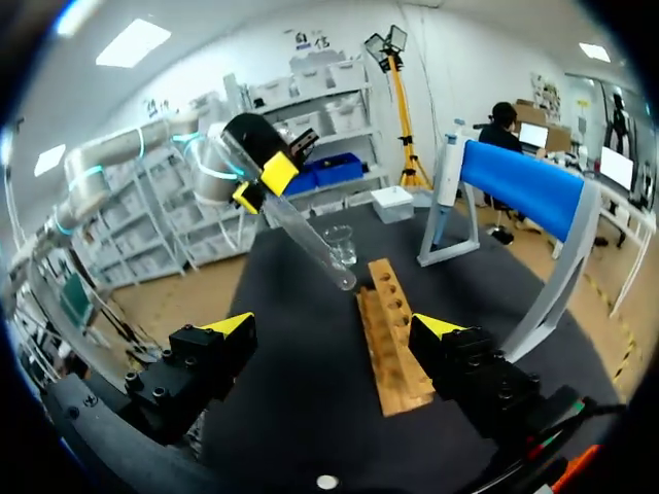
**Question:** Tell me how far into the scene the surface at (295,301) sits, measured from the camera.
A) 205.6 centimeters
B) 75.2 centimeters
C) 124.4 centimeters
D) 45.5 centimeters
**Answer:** D

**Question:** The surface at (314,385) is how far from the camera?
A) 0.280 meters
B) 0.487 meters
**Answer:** A

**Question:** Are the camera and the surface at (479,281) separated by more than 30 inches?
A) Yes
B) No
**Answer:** B

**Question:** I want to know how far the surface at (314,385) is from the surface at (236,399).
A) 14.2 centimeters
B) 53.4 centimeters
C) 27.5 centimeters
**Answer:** A

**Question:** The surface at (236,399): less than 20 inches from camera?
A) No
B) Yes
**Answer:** B

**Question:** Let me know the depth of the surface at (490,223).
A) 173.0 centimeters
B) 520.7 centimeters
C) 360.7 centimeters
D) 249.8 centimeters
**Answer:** A

